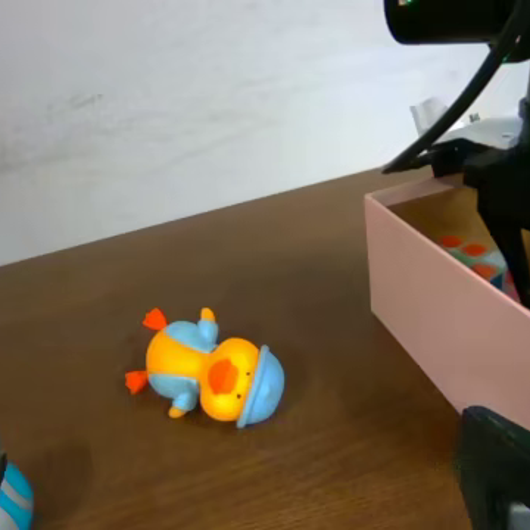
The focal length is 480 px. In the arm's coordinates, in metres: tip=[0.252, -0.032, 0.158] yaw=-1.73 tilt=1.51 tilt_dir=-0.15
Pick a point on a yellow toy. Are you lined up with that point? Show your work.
Yellow toy: at (225, 374)
Going straight down, the gripper lands: below the image
Error right in the image ≈ -0.028 m
Error up in the image ≈ 0.155 m
Image right, in the arm's axes = (cos(yaw), sin(yaw)) = (cos(-1.73), sin(-1.73)) = (-0.159, -0.987)
Image up, in the arm's axes = (-sin(yaw), cos(yaw)) = (0.987, -0.159)
Move = error right · image right + error up · image up = -0.028 · (-0.159, -0.987) + 0.155 · (0.987, -0.159) = (0.157, 0.003) m
New position = tip + move = (0.252, -0.032) + (0.157, 0.003) = (0.409, -0.029) m
Length of the move = √(0.157² + 0.003²) = 0.157 m
Lined up (within 0.02 m)? 0.157 ≥ 0.02, so no
